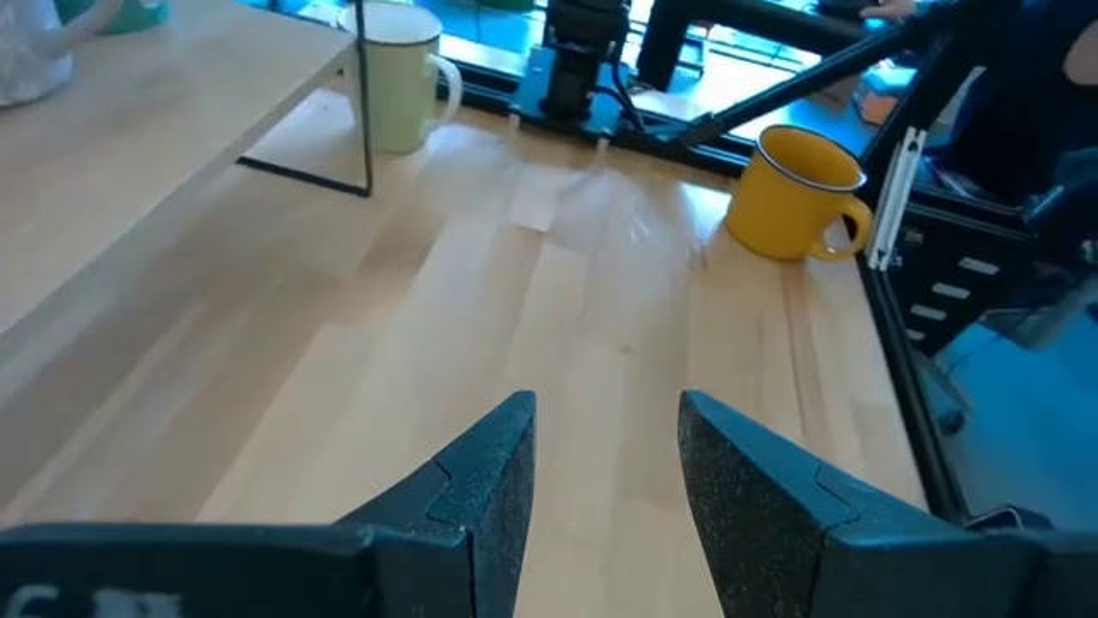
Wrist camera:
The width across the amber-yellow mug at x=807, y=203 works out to 12.9 cm.
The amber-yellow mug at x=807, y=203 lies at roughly 52.7 cm from the camera.
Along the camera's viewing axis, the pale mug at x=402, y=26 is 51.4 cm out.
